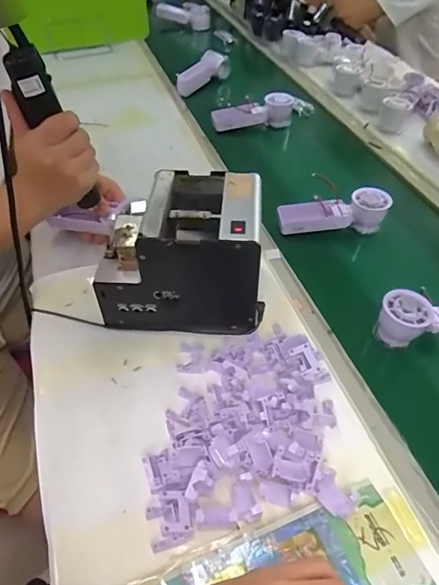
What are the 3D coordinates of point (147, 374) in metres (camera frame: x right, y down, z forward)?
(-0.080, 0.091, 0.492)

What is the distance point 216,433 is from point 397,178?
26.34 inches

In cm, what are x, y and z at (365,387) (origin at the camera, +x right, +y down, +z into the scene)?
(16.3, 10.6, 49.6)

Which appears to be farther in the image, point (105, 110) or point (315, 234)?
point (105, 110)

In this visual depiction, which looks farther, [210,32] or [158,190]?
[210,32]

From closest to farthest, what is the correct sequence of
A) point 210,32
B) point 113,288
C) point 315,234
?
point 113,288, point 315,234, point 210,32

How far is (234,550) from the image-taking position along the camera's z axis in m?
0.373

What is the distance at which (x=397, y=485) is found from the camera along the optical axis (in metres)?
0.406

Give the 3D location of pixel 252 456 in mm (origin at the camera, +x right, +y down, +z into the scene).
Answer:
(31, 154, 417)

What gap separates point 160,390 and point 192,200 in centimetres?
22.2

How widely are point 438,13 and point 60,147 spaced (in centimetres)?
125.6

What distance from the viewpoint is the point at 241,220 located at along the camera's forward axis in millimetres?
447

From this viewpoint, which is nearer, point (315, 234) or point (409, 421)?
point (409, 421)

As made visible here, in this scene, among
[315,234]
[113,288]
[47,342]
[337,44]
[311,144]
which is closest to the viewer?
[113,288]

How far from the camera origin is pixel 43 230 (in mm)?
655

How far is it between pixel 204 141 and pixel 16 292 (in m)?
0.463

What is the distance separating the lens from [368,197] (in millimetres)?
667

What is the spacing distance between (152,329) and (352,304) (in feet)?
1.173

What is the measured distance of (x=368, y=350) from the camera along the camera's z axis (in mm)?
568

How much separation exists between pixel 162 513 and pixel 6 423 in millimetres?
391

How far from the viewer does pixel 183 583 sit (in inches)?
14.16

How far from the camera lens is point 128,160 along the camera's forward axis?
1018 mm

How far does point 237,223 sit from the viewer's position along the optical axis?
1.463ft
